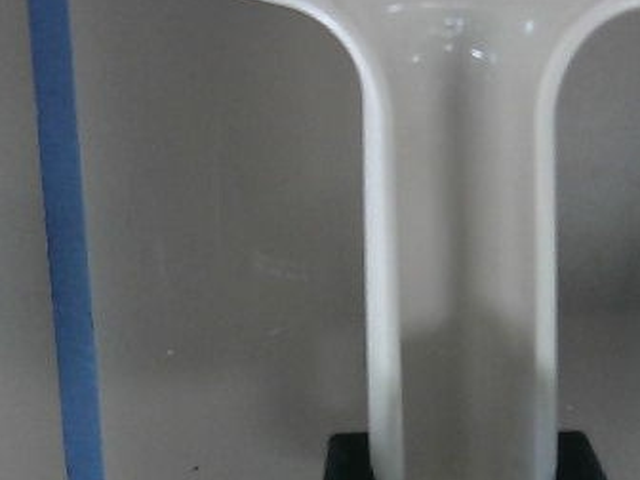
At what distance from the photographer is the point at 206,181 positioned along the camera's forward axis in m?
0.23

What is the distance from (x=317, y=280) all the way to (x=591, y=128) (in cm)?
8.2

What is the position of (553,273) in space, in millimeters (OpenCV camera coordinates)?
(37, 5, 138)

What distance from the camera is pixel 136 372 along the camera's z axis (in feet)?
0.78

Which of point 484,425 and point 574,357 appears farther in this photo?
point 574,357

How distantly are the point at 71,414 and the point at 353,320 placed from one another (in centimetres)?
7.8

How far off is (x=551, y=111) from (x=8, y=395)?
166 millimetres

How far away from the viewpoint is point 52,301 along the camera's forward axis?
0.771 ft

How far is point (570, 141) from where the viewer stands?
0.23 meters

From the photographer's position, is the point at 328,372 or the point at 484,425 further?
the point at 328,372

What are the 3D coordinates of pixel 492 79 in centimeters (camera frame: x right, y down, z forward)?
(2.8, -2.6, 14.4)

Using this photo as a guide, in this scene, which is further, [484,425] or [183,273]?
[183,273]

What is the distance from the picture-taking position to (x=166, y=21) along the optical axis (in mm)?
226

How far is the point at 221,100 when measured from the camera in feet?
0.75

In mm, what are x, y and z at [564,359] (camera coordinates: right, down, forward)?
(66, 32, 235)

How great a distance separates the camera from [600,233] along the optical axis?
0.757 ft

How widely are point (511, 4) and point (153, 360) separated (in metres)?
0.14

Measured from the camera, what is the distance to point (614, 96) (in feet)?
0.74

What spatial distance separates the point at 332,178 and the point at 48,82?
0.242ft

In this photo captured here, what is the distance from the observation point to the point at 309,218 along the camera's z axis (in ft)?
0.76
